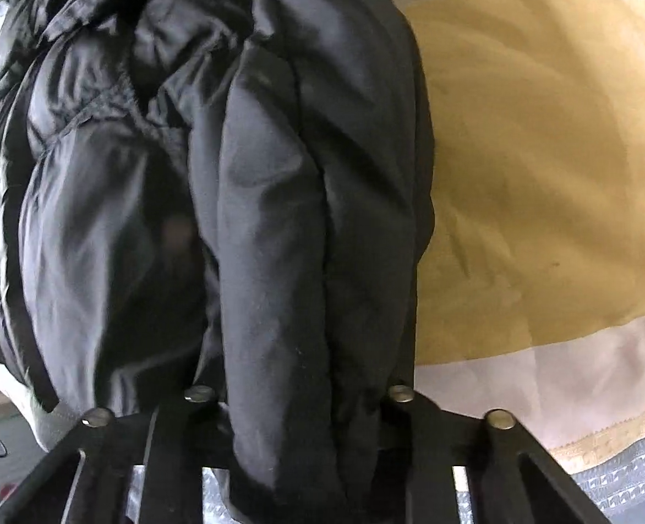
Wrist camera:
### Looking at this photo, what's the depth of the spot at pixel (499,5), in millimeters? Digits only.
109

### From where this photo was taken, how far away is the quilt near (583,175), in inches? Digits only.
4.3

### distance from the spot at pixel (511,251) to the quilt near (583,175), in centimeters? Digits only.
4.9

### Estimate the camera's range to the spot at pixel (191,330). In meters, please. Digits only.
0.139

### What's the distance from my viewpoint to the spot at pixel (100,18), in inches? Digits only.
5.5

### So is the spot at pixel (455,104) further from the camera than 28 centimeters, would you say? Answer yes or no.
no

